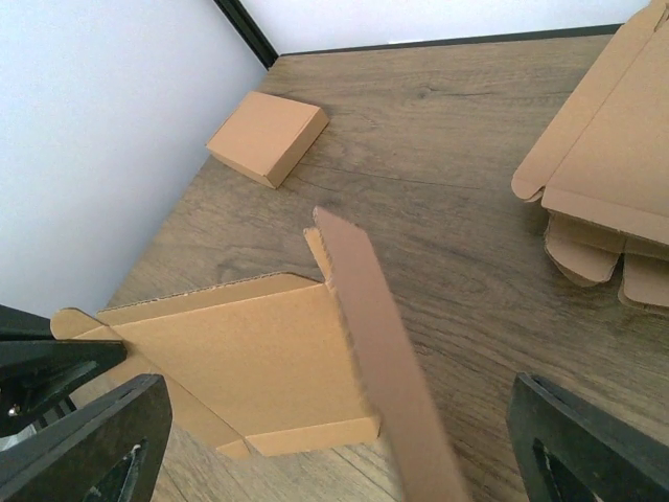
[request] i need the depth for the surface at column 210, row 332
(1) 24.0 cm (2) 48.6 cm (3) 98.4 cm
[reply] 1
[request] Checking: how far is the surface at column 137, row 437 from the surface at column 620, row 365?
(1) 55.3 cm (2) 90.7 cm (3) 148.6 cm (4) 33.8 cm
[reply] 4
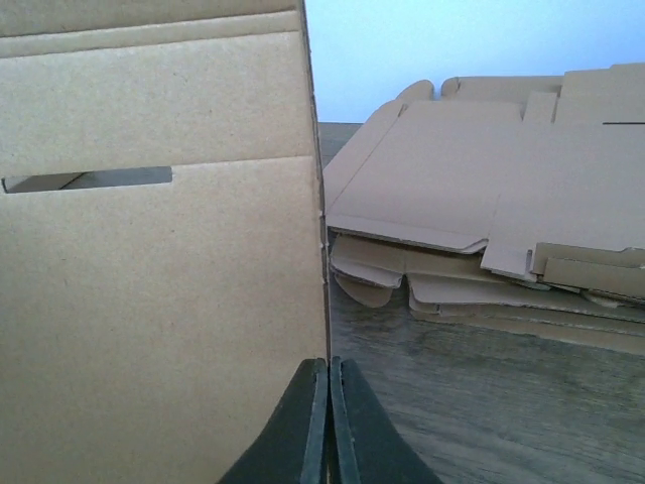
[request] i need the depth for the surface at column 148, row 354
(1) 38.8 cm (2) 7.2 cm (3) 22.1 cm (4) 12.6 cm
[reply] 4
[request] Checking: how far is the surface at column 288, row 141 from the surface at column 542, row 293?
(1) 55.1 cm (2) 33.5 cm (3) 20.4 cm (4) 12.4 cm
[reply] 3
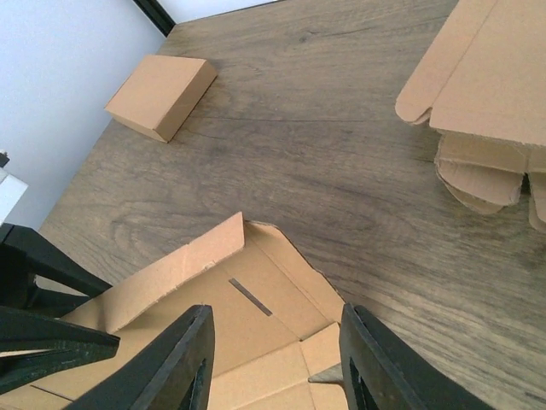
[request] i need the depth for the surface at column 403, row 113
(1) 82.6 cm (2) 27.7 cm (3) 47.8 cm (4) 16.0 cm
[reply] 2
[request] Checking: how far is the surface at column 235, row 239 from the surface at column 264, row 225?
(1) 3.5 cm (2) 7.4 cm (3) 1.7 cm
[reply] 3
